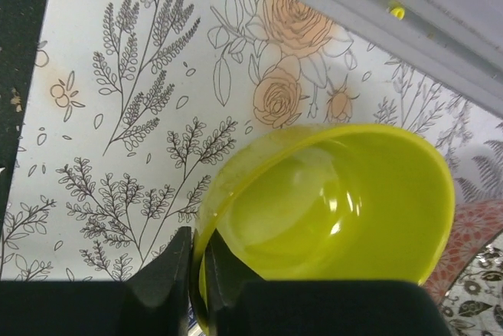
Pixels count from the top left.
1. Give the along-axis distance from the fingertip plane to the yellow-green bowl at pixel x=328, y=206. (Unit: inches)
0.9
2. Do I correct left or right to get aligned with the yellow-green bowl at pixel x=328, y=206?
right
